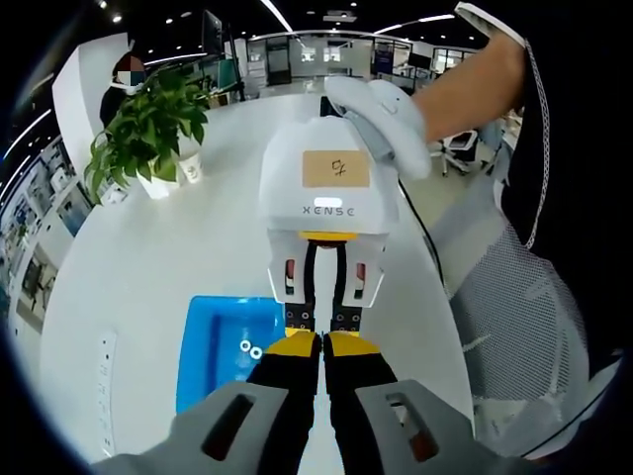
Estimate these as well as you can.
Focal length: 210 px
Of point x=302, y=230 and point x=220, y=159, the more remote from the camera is point x=220, y=159.
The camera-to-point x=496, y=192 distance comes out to 0.221 m.
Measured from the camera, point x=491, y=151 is 2.372 m away.
